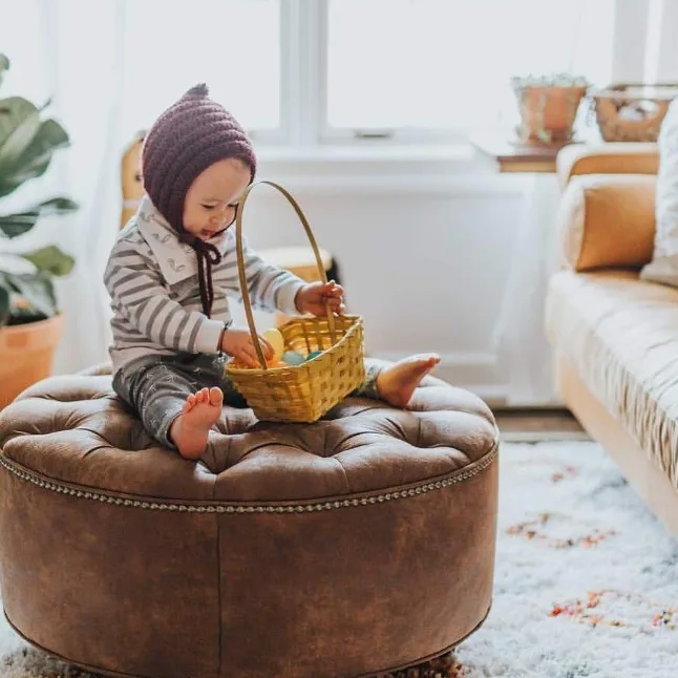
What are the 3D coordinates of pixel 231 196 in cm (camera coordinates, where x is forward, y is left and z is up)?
(192, 18, 24)

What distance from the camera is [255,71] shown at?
3.38m

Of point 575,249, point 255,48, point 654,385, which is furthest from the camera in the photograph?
point 255,48

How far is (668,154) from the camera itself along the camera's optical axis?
2651mm

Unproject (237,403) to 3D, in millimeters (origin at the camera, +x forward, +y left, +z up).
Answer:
(2020, 177, -113)

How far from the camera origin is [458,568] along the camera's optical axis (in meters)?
1.72

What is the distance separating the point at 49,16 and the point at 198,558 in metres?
1.98

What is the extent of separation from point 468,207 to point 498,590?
4.78 feet

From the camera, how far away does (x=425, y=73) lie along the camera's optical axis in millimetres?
3414

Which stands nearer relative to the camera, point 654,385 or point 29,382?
point 654,385

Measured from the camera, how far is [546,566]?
2.28 m

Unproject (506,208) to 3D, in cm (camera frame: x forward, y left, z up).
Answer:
(336, -49, 38)

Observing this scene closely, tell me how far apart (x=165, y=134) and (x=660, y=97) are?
1702mm

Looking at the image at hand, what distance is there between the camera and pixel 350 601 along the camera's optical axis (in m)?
1.63

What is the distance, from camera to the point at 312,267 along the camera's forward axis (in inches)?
110

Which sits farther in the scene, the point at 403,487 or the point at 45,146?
the point at 45,146

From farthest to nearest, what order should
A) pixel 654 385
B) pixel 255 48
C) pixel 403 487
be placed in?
pixel 255 48
pixel 654 385
pixel 403 487

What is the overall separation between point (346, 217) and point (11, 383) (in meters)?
1.05

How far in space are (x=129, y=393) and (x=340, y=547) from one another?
0.51 meters

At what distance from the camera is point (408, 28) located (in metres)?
3.37

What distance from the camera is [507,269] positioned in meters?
3.41

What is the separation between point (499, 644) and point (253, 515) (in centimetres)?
62
